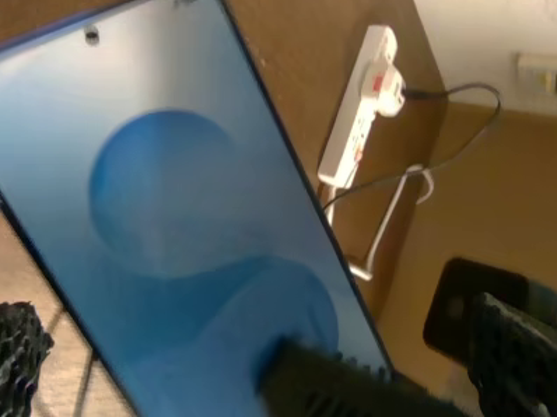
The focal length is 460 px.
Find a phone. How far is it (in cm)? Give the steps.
Position in the image: (112, 121)
Edges: (46, 275), (296, 158)
Size in the image = sqrt((296 - 46)**2 + (275 - 158)**2) = 276 px
True size ~ 7.4 cm
Distance from the camera = focal length * true size / size in the image = 460 * 7.4 / 276 = 12.3 cm
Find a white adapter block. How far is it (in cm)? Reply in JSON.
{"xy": [342, 153], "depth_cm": 53.6}
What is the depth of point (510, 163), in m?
0.87
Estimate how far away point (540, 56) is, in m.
0.69
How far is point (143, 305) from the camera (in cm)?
11.7
